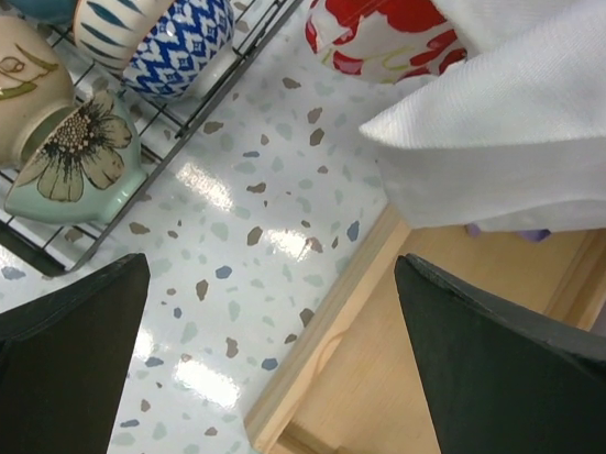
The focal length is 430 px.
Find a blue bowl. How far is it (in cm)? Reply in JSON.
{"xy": [178, 62], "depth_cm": 31.5}
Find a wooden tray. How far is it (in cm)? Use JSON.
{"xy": [344, 402], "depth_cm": 42.7}
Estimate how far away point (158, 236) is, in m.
0.406
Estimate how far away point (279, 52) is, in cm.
44.1
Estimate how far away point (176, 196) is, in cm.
41.2
